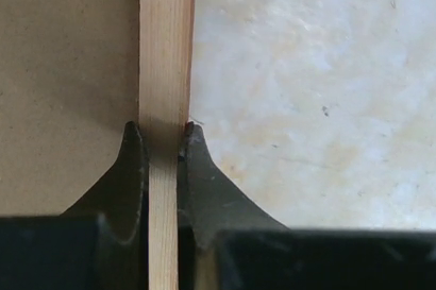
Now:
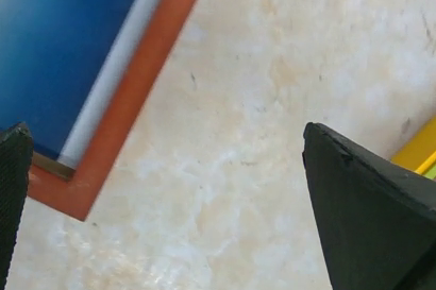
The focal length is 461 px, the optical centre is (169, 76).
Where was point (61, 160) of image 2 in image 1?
out of view
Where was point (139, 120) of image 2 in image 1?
out of view
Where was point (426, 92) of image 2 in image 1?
out of view
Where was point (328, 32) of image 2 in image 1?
[322, 201]
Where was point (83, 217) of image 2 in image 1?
out of view
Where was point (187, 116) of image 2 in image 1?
out of view
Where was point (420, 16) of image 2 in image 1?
out of view
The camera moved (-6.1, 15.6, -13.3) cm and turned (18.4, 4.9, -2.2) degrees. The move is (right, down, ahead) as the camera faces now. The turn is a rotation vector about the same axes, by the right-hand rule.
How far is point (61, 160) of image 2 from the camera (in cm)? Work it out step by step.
Same point in image 1: out of view, so can't triangulate
Depth ≈ 30.9 cm
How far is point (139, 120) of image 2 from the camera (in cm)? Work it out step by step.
Same point in image 1: out of view, so can't triangulate
Depth ≈ 31.6 cm
